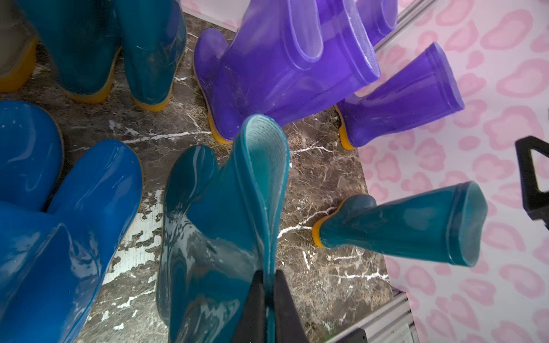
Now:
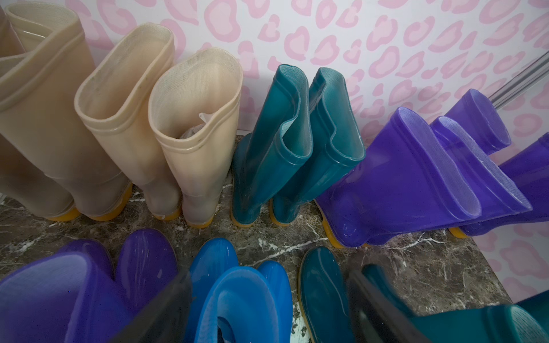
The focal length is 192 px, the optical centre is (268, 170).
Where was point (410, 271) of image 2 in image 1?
[294, 171]
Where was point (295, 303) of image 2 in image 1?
[153, 191]
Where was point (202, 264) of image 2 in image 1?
out of view
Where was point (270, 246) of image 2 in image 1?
[127, 131]
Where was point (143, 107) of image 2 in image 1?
out of view
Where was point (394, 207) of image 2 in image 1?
[254, 74]
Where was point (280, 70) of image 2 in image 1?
out of view
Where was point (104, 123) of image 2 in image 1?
out of view
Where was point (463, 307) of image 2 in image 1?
[331, 201]
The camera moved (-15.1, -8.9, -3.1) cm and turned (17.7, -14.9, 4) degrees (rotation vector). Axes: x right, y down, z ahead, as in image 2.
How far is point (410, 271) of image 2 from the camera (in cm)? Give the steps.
Same point in image 1: (294, 171)
Lens distortion: small, but non-square pixels can throw off triangulation
Estimated depth ≈ 46.1 cm
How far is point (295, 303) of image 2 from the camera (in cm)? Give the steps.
Same point in image 1: (153, 191)
Lens distortion: small, but non-square pixels can throw off triangulation
Estimated depth ≈ 36.2 cm
